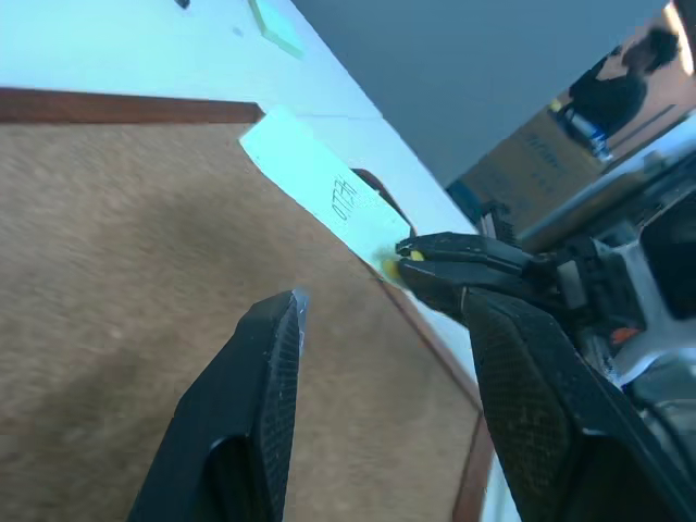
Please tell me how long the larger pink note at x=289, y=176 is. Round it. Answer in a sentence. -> This photo doesn't show any larger pink note.
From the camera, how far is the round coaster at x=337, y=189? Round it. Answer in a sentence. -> I can't answer that: there isn't a round coaster in the photo.
